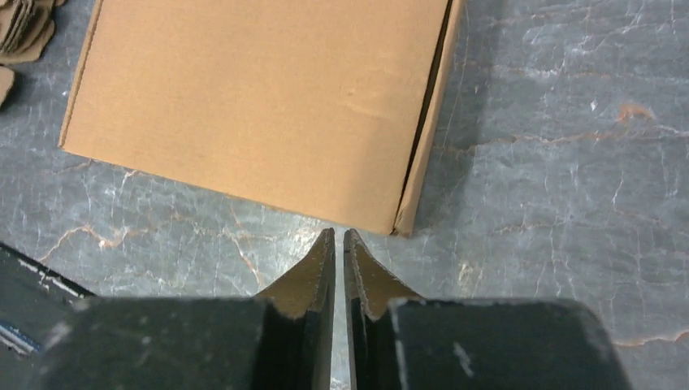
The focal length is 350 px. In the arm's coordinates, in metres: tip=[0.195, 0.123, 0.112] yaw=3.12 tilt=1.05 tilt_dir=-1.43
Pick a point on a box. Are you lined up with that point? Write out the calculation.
Box: pixel (259, 99)
Going straight down, the gripper lands at: (380, 239)
Gap right in the picture ≈ -0.062 m
Gap up in the picture ≈ 0.085 m
Picture right, in the arm's axes = (cos(yaw), sin(yaw)) = (cos(3.12), sin(3.12)) = (-1.000, 0.022)
Picture up, in the arm's axes = (-sin(yaw), cos(yaw)) = (-0.022, -1.000)
Move = gap right * picture right + gap up * picture up = -0.062 * (-1.000, 0.022) + 0.085 * (-0.022, -1.000) = (0.060, -0.086) m
Target = tip + move = (0.195, 0.123) + (0.060, -0.086) = (0.255, 0.037) m
Length of the move = sqrt(0.060^2 + (-0.086)^2) = 0.105 m
Lined up (within 0.02 m)? 0.105 >= 0.02, so no
